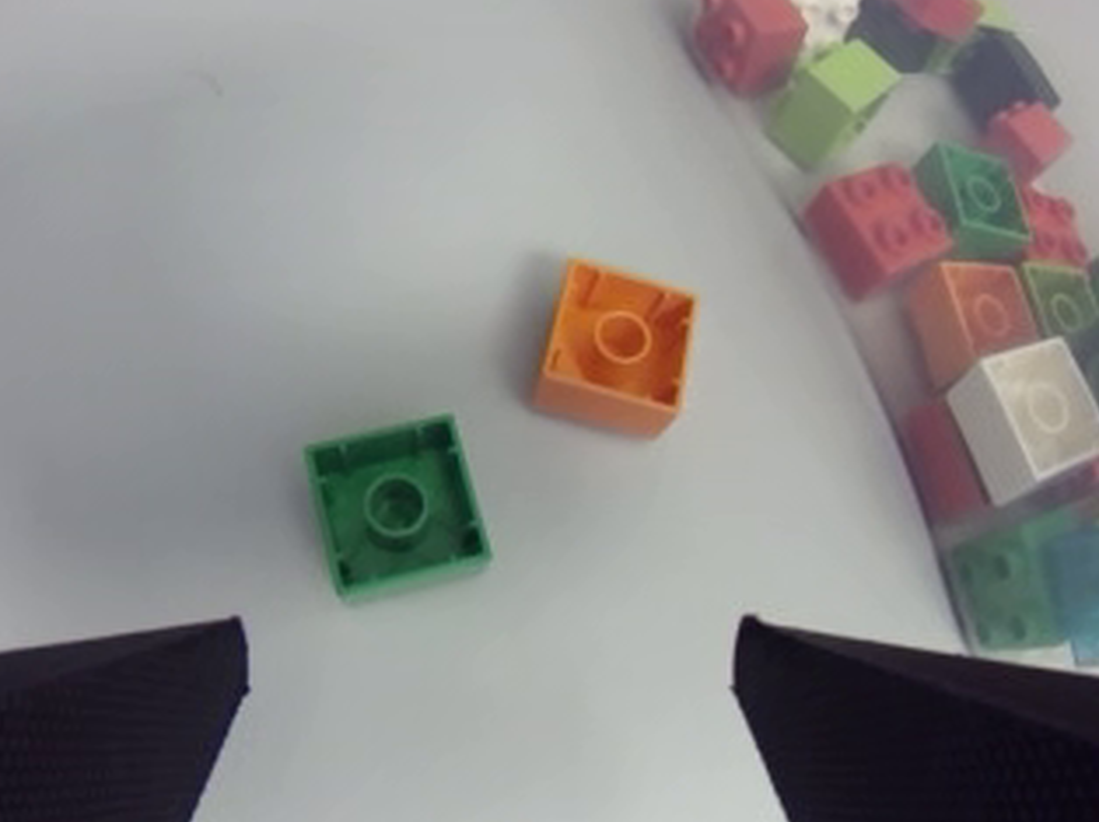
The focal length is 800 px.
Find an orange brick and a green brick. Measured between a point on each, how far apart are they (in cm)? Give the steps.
Orange brick: pixel (614, 365), depth ≈ 17.7 cm
Green brick: pixel (397, 498), depth ≈ 16.7 cm
Gap across the image ≈ 5.5 cm
Depth gap = 17.7 - 16.7 = 1.0 cm
Total distance = sqrt(gap across the image^2 + depth gap^2) = sqrt(5.5^2 + 1.0^2) = 5.6 cm
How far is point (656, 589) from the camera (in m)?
0.181
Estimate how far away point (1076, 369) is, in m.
0.127
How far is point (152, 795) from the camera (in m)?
0.075
